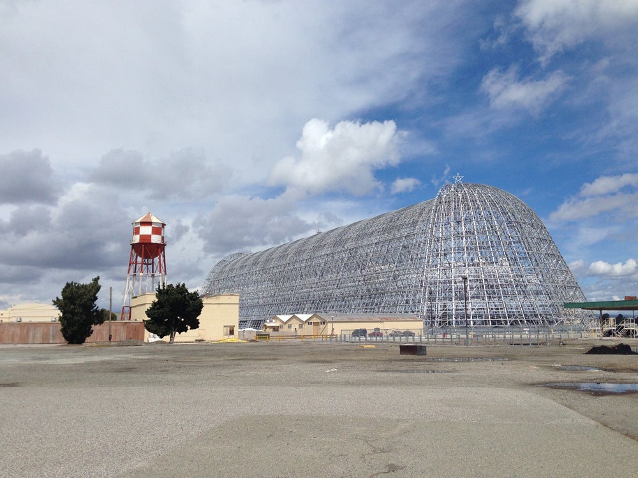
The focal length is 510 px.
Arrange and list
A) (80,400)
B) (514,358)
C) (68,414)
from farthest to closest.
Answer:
(514,358)
(80,400)
(68,414)

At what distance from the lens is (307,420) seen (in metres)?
11.3

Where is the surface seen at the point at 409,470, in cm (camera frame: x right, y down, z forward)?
(135, 347, 765)

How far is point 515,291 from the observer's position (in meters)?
78.3

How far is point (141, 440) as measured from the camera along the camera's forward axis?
9508 mm

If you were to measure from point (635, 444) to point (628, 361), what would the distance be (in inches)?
971

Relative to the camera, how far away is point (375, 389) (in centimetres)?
1667

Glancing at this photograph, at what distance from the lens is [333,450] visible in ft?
28.9

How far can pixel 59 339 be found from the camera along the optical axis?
65.9 metres

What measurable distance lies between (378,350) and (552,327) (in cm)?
4321

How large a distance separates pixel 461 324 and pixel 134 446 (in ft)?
234

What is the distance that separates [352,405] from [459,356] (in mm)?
23772

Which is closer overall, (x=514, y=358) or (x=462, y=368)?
(x=462, y=368)

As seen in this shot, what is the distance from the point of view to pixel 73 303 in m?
59.6

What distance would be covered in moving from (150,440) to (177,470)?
210 cm

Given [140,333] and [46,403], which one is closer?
[46,403]

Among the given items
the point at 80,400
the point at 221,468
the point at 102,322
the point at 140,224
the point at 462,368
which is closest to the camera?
the point at 221,468

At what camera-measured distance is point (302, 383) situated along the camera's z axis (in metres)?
18.6

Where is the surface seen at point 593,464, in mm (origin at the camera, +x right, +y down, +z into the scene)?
(4268, 3513, 7973)

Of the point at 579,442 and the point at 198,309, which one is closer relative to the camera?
the point at 579,442

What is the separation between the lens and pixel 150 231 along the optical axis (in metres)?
78.8

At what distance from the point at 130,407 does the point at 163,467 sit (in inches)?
234

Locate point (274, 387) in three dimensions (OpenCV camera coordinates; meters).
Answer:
(-1.53, 5.05, 17.36)
